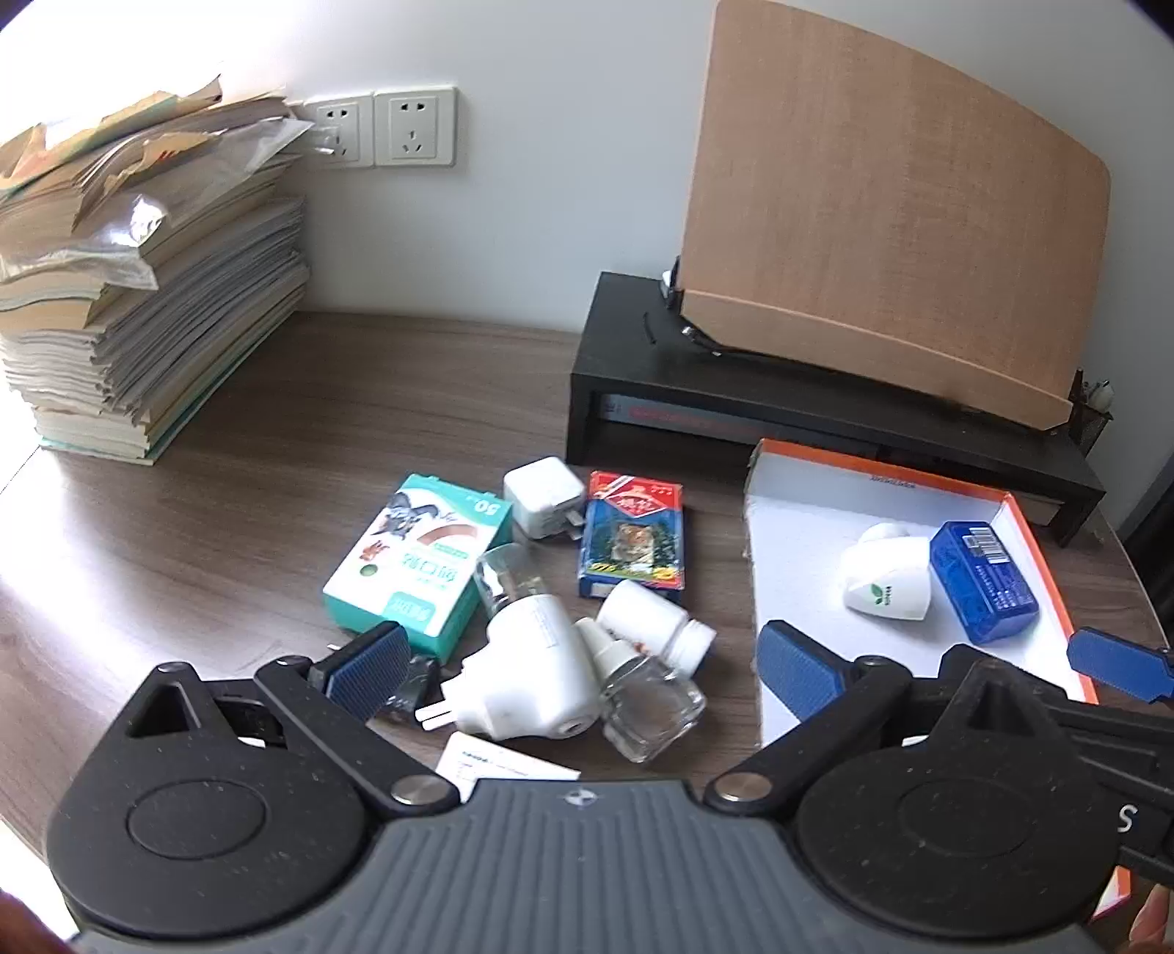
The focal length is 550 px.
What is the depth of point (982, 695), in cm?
7.6
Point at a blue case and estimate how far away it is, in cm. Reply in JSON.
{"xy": [984, 584], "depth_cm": 29.4}
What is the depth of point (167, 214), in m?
0.231
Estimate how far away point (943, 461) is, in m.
0.356
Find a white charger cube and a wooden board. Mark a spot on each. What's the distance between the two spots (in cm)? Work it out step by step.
White charger cube: at (544, 492), depth ~ 33.2 cm
Wooden board: at (886, 220), depth ~ 32.1 cm
Difference across the image ~ 32.0 cm
Depth difference = 33.2 - 32.1 = 1.1 cm
Distance = sqrt(difference across the image**2 + depth difference**2) = sqrt(32.0**2 + 1.1**2) = 32.0 cm
